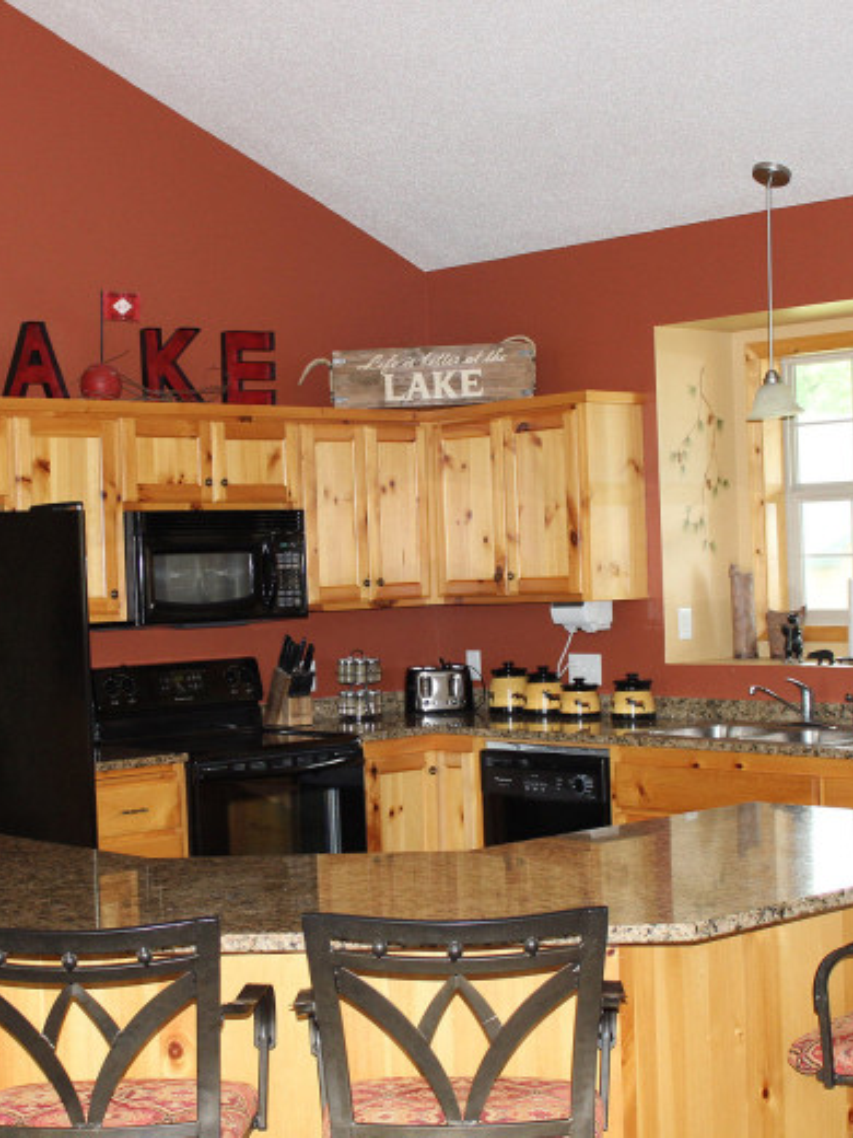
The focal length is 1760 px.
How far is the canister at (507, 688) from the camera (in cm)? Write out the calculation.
Opposite edges: (507, 661), (507, 716)
Physical size ≈ 20.9 cm
Size in the image = 716 − 661 = 55 px
Distance from the camera = focal length × physical size ÷ size in the image = 1760 × 20.9 ÷ 55 = 668.8 cm
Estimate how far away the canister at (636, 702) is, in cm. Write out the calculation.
Opposite edges: (632, 673), (632, 725)
Physical size ≈ 18.7 cm
Size in the image = 725 − 673 = 52 px
Distance from the camera = focal length × physical size ÷ size in the image = 1760 × 18.7 ÷ 52 = 632.9 cm
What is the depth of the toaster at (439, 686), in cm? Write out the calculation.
Opposite edges: (405, 689), (473, 689)
Physical size ≈ 26.4 cm
Size in the image = 473 − 405 = 68 px
Distance from the camera = focal length × physical size ÷ size in the image = 1760 × 26.4 ÷ 68 = 683.3 cm
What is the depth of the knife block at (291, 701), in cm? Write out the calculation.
Opposite edges: (282, 668), (282, 726)
Physical size ≈ 21.6 cm
Size in the image = 726 − 668 = 58 px
Distance from the camera = focal length × physical size ÷ size in the image = 1760 × 21.6 ÷ 58 = 655.4 cm
